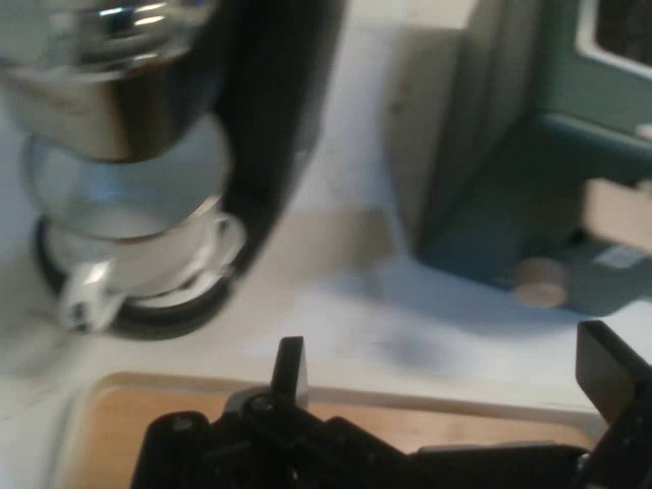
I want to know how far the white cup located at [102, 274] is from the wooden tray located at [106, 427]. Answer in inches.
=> about 3.8in
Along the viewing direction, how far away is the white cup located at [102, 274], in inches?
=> about 10.3in
